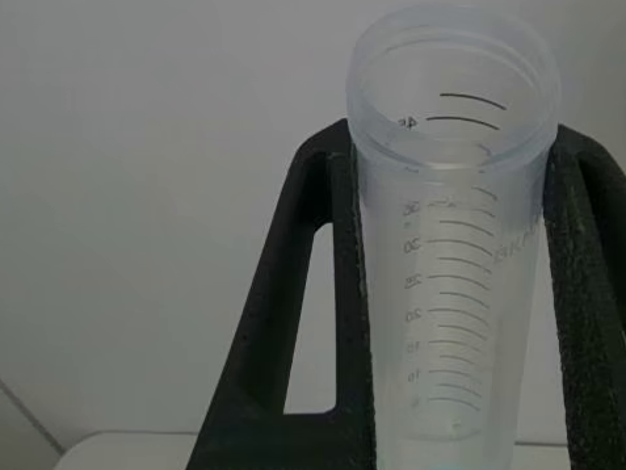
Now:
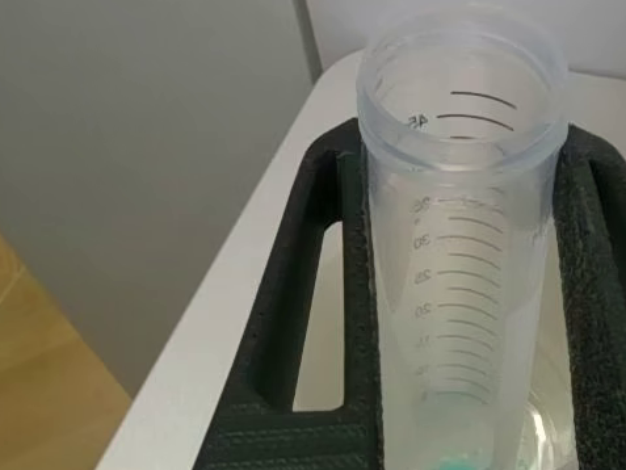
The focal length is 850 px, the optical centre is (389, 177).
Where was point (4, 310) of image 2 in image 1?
out of view
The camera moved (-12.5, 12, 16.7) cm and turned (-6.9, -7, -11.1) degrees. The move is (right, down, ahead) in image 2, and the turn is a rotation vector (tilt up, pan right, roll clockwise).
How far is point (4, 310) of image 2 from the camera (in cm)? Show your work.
Match in image 1: out of view, so can't triangulate
Depth ~ 124.8 cm
